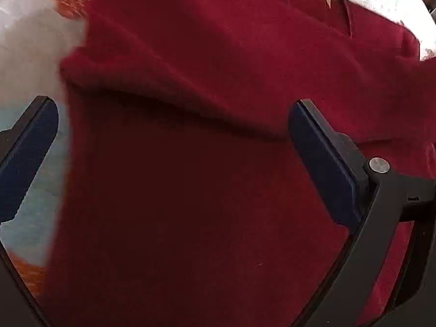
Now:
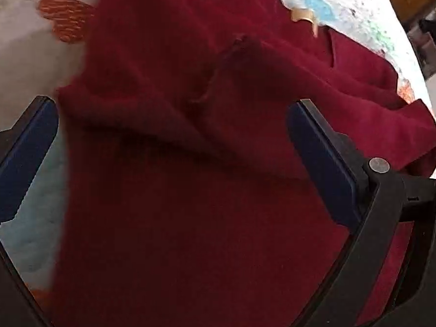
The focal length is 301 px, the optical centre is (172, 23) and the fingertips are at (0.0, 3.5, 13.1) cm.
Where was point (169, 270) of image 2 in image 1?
[173, 246]
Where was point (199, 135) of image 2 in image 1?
[206, 104]
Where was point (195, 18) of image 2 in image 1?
out of view
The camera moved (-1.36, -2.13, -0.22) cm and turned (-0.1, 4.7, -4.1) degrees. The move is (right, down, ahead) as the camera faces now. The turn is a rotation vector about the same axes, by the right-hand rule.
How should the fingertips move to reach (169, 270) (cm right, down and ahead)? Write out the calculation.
In image 1: (173, 246)
Lens distortion: noticeable, but triangulation still works here
Without the rotation = (173, 246) rotated by (0.1, -4.7, 4.1) degrees = (132, 245)
Disparity in x = 132 − 169 = -37 px
Pixels from centre = 132 − 172 = -40 px
Depth = (focal length × move right − pixels from centre × move ahead) / disparity = (301 × (-1.36) − (-40) × (-0.22)) / (-37) = (-409.36 − 8.8) / (-37) = -418.16 / (-37) = 11.3 cm
Right of the camera ≈ -0.2 cm
Down from the camera ≈ 12.2 cm
From the fingertips = (right, down, depth) − fingertips = (-0.2, 12.2, 11.3) − (0.0, 3.5, 13.1) = (-0.2, 8.7, -1.8) cm
Between the fingers? no
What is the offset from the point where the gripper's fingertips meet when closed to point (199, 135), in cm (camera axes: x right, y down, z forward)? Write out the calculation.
In image 1: (206, 104)
Lens distortion: too large to triangulate
Estimated depth ≈ 15.8 cm
Right of the camera ≈ 1.5 cm
Down from the camera ≈ 6.2 cm
From the fingertips = (right, down, depth) − fingertips = (1.5, 6.2, 15.8) − (0.0, 3.5, 13.1) = (1.5, 2.7, 2.7) cm
Between the fingers? no
